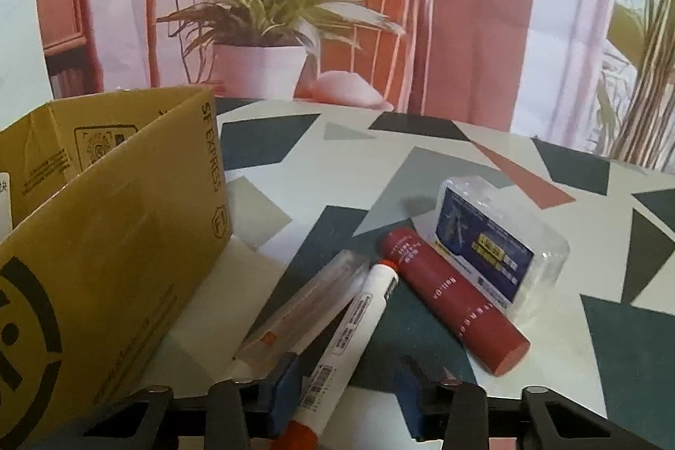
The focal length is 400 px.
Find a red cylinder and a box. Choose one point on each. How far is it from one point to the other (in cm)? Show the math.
Red cylinder: at (496, 342), depth ≈ 17.4 cm
Box: at (121, 221), depth ≈ 14.4 cm
Difference in the image plane ≈ 17.2 cm
Depth difference = 17.4 - 14.4 = 3.0 cm
Distance = sqrt(difference in the image plane^2 + depth difference^2) = sqrt(17.2^2 + 3.0^2) = 17.5 cm
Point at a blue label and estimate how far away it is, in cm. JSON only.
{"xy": [466, 230], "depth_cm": 20.7}
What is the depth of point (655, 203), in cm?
32.2
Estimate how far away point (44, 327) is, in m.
0.107
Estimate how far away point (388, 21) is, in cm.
38.9
